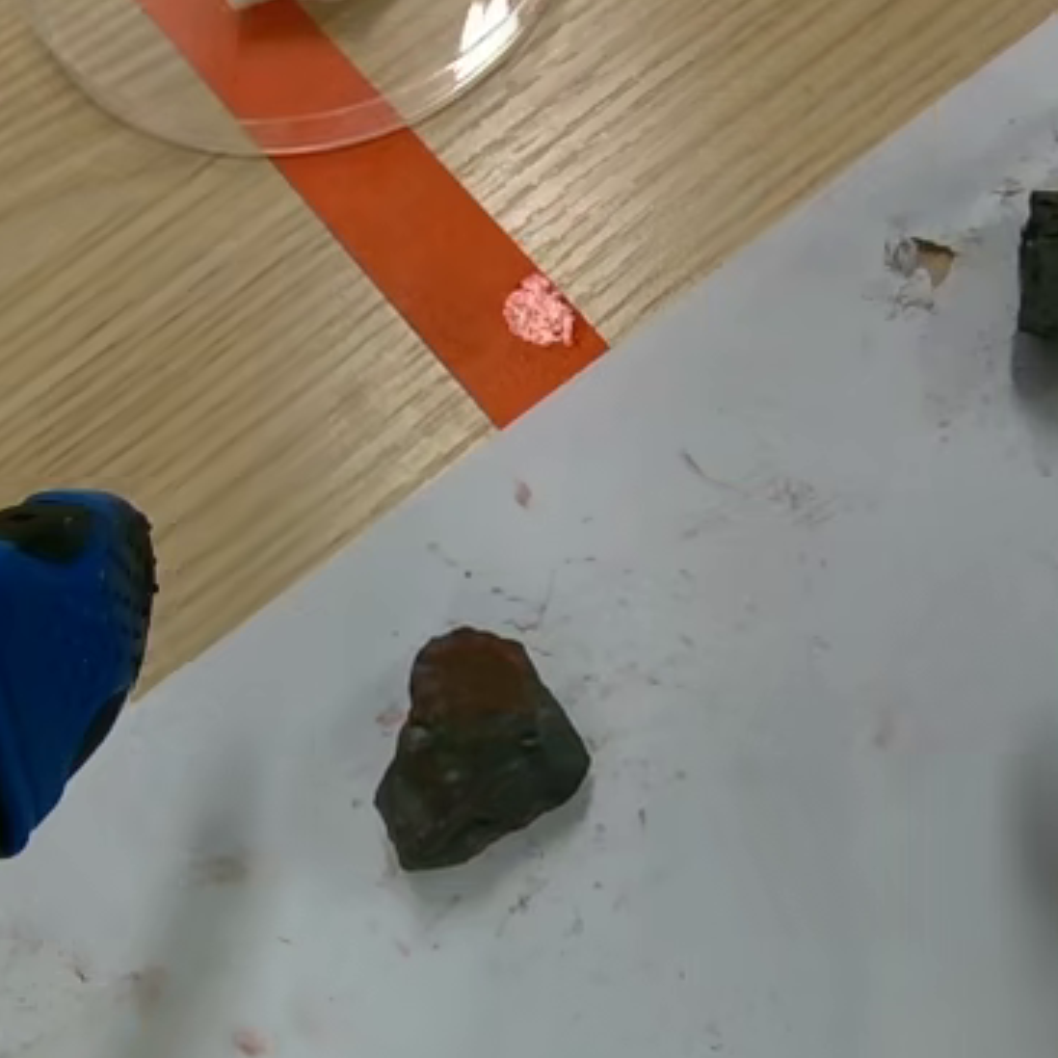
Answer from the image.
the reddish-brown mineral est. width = 2.3 centimetres
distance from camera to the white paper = 13.5 centimetres
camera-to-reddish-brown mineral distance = 12.7 centimetres
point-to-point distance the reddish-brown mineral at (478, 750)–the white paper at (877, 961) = 5.5 centimetres
